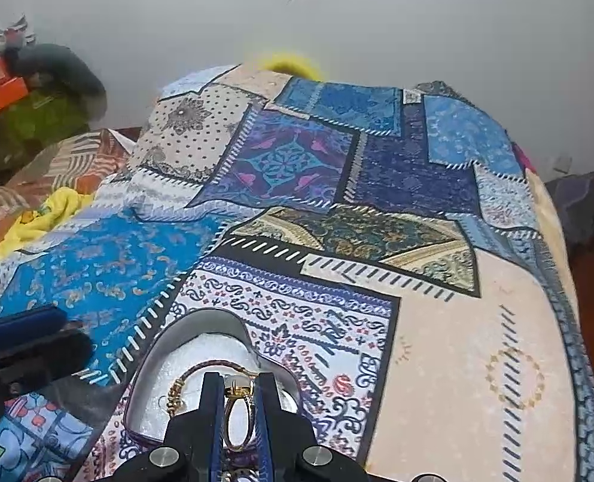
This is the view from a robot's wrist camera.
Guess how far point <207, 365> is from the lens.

The z-distance from the camera to point <207, 365> is 0.209 m.

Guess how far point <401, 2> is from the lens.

The z-distance from the camera to point <401, 2> is 1.107 m.

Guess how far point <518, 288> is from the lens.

The z-distance from the camera to point <518, 288> is 0.312 m.

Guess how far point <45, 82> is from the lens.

The z-distance from the camera to point <45, 82> is 1.266 m.

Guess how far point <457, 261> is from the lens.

The z-distance from the camera to point <457, 261> is 0.330 m.

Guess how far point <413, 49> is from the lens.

The z-distance from the camera to point <413, 49> is 1.216 m.

